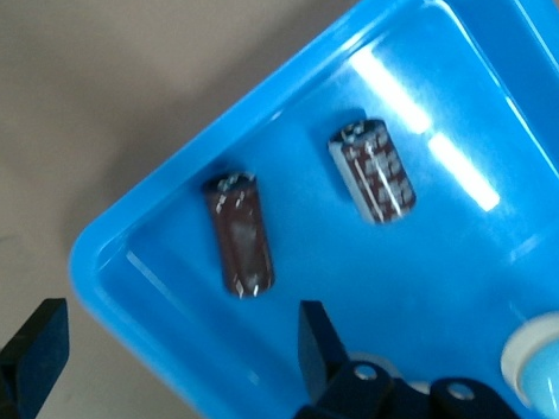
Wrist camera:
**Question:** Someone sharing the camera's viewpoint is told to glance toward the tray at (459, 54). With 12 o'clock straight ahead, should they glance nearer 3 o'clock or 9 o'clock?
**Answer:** 3 o'clock

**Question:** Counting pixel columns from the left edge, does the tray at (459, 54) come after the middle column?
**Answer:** Yes

